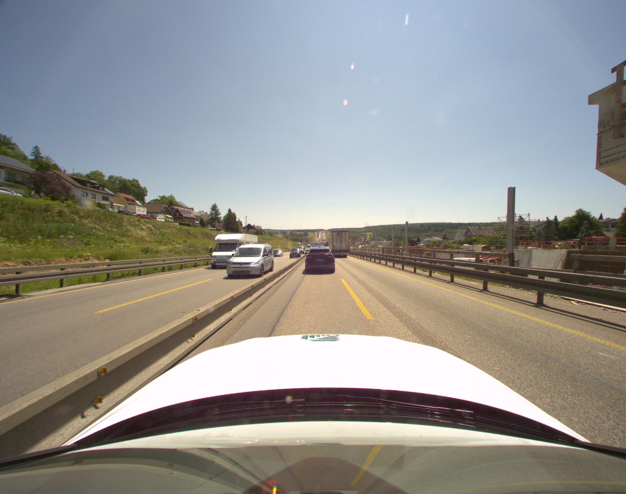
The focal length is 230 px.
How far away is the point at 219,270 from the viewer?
16457 mm

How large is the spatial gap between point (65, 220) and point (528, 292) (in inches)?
1668

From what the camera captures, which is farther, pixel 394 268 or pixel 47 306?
pixel 394 268

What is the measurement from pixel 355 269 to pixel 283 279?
648 cm

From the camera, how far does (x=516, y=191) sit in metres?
12.4

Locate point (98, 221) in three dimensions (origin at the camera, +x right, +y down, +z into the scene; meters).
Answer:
(-32.17, -3.50, 34.50)

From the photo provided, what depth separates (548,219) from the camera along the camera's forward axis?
2429 inches

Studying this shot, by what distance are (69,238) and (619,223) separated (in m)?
39.7

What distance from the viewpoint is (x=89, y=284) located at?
972cm

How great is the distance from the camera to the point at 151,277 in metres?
12.5

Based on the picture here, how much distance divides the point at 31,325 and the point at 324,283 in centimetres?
781

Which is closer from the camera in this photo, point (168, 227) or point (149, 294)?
point (149, 294)

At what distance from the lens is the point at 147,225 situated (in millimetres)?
49471

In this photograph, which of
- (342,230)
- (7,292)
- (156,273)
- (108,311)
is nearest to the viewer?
(108,311)

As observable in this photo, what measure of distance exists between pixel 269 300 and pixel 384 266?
12.9 meters

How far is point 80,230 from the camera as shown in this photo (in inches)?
1096

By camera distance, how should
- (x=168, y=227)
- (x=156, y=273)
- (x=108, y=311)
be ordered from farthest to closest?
(x=168, y=227)
(x=156, y=273)
(x=108, y=311)

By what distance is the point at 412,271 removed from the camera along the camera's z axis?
14.1 meters

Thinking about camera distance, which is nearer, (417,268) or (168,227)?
(417,268)

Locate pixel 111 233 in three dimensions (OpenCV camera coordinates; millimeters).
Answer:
(-28699, -1630, 32603)

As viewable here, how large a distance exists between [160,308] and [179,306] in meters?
0.40

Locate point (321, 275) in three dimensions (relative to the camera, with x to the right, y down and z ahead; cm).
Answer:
(24, 161, 1289)

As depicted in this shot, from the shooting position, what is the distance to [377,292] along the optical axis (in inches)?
303
